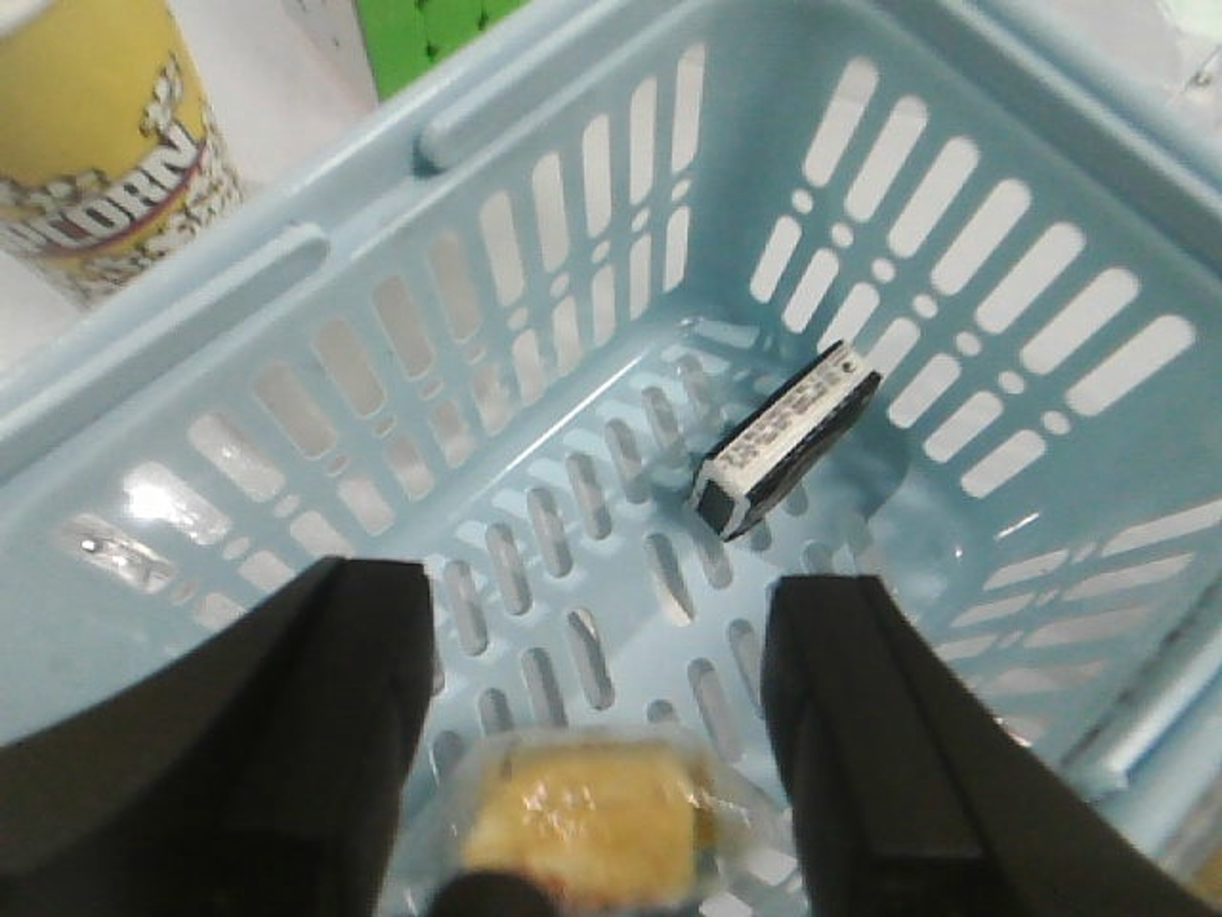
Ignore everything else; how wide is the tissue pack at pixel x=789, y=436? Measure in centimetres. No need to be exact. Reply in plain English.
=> From the image, the width of the tissue pack at pixel x=789, y=436 is estimated at 3 cm.
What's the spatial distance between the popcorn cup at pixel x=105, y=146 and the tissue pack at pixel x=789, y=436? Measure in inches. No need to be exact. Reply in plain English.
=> Taking depth into account, the popcorn cup at pixel x=105, y=146 and the tissue pack at pixel x=789, y=436 are 10 in apart.
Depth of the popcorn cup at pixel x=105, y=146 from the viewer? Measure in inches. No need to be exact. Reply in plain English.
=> The popcorn cup at pixel x=105, y=146 lies at roughly 12 in from the camera.
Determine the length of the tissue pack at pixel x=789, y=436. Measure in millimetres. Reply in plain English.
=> Measured along its longest side, the tissue pack at pixel x=789, y=436 is about 84 mm.
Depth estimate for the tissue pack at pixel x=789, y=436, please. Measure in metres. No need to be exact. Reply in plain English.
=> The camera sees the tissue pack at pixel x=789, y=436 at a depth of 0.34 m.
